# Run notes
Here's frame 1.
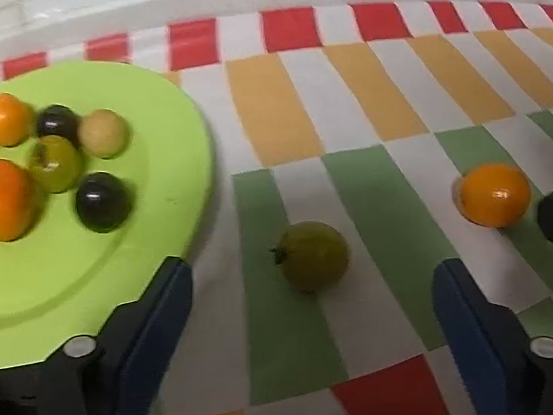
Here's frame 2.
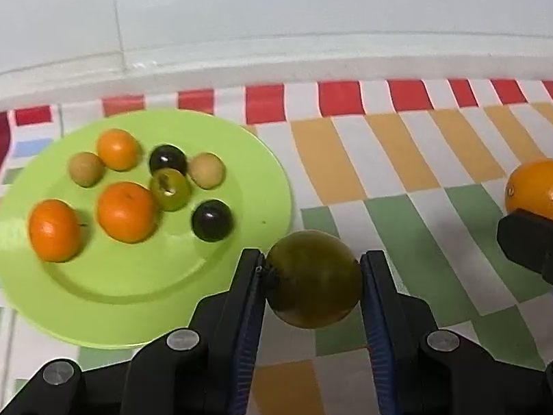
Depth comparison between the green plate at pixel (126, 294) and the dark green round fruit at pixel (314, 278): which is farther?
the green plate

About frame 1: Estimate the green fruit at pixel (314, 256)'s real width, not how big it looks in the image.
around 2.8 cm

